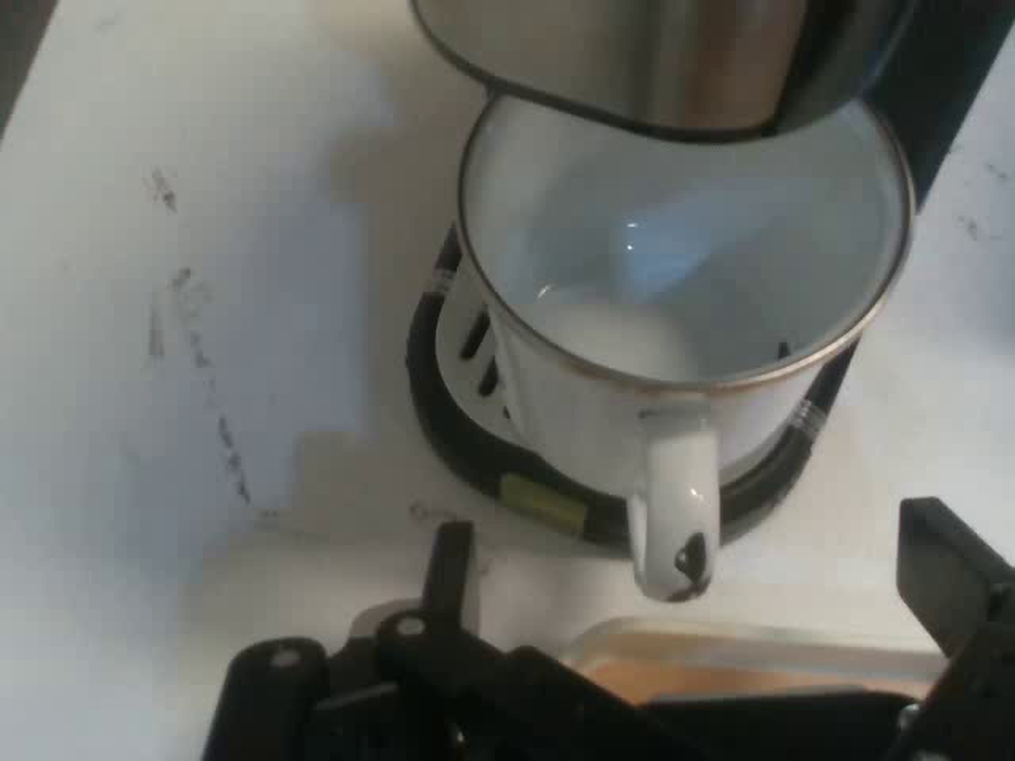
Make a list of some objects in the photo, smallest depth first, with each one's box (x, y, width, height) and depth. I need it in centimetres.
1. black silver coffee machine: [408, 0, 607, 552]; 12.3 cm
2. white enamel mug: [458, 98, 456, 503]; 26.6 cm

